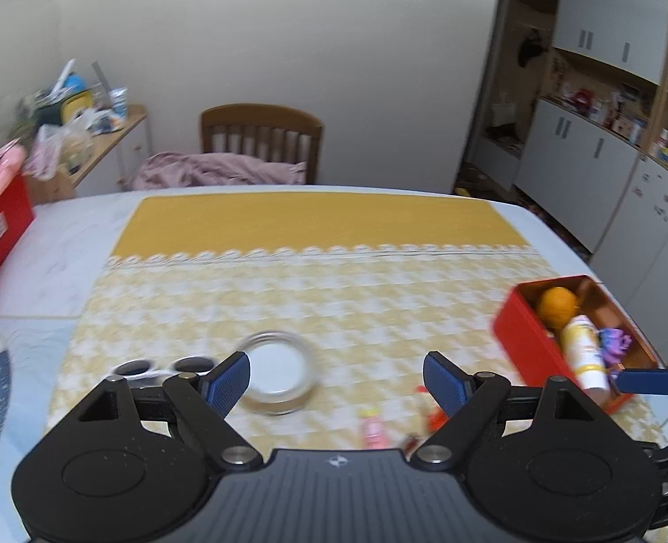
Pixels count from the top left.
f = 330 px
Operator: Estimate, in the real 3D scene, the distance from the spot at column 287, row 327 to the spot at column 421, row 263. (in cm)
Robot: 21.7
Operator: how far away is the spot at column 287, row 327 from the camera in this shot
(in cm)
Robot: 34.1
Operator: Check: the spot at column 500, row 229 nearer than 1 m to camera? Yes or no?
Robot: yes
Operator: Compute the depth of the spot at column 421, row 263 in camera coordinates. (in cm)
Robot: 45.5
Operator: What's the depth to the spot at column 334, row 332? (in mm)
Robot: 344
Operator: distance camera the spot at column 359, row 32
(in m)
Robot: 0.956
